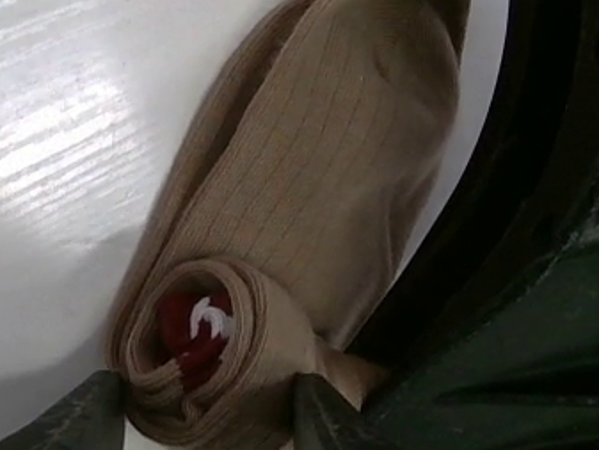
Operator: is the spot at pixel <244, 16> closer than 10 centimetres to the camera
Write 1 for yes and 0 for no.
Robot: 0
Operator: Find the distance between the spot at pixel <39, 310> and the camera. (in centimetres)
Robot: 13.7
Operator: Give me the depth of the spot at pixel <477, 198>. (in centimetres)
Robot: 15.9
